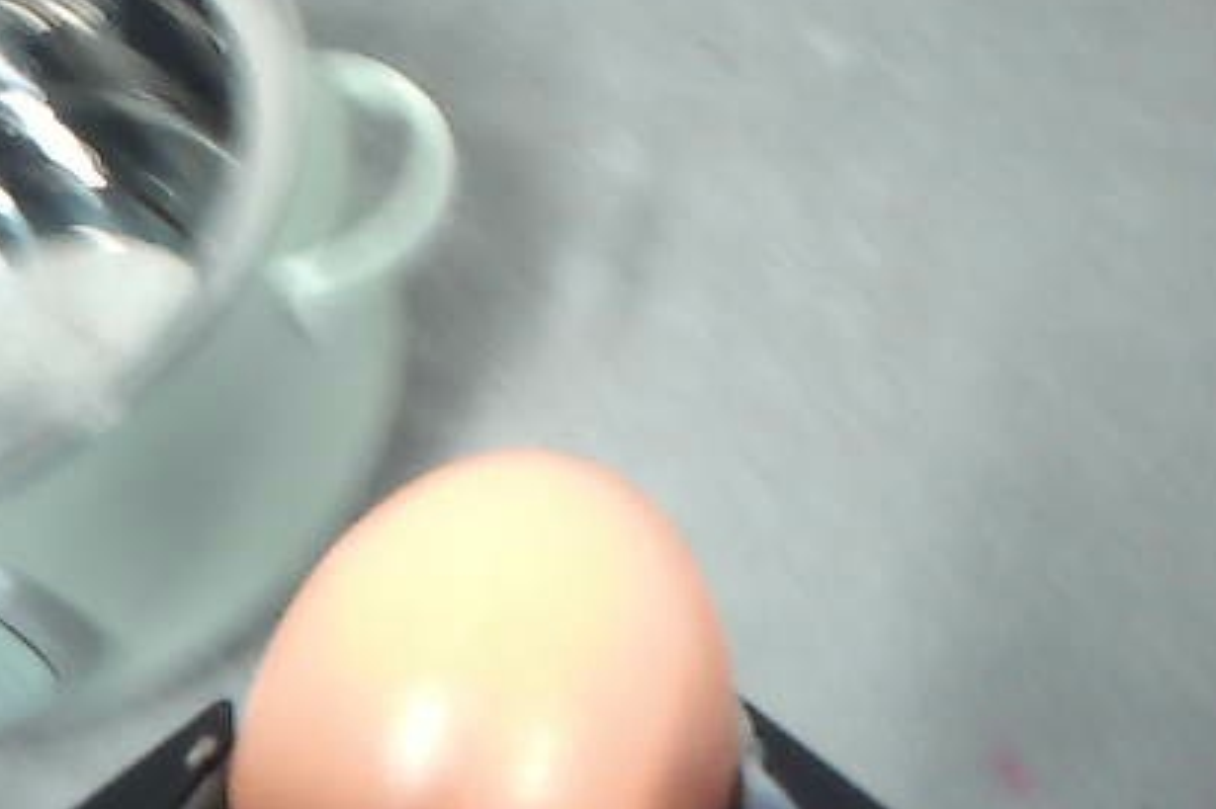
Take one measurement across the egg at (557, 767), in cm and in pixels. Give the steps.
True size: about 4.2 cm
Endpoints: (231, 784), (737, 758)
Size in pixels = sqrt((737 - 231)^2 + (784 - 758)^2) = 507 px
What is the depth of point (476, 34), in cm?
53.0
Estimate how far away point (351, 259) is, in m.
0.33
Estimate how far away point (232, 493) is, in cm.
35.2
